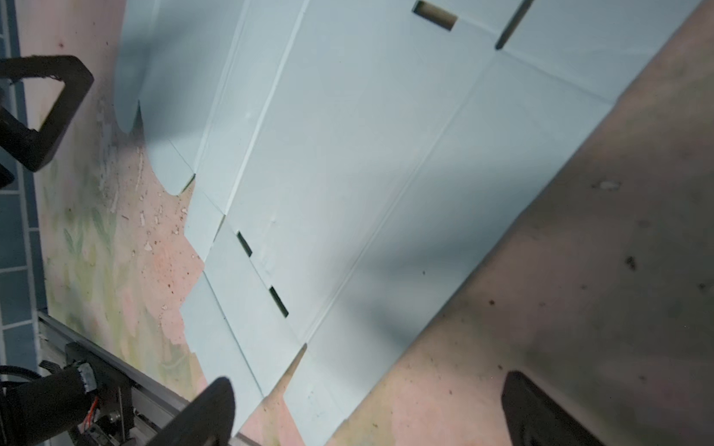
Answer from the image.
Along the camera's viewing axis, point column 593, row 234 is 9cm out.
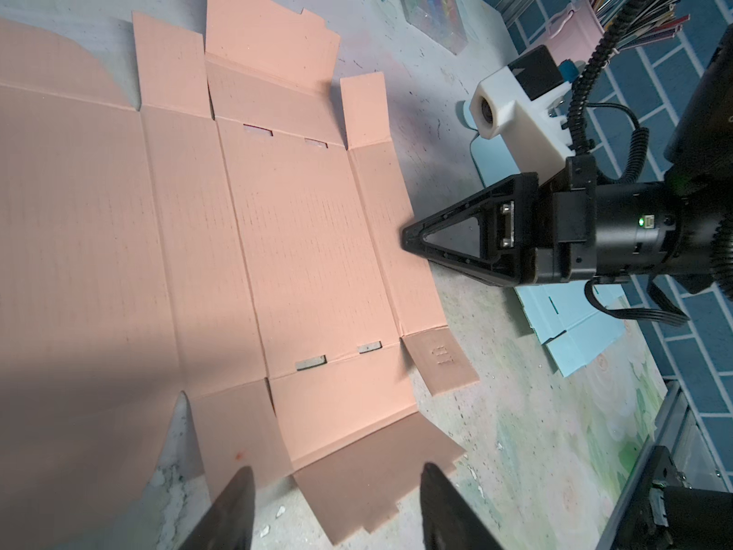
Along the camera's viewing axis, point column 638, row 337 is 55cm out.
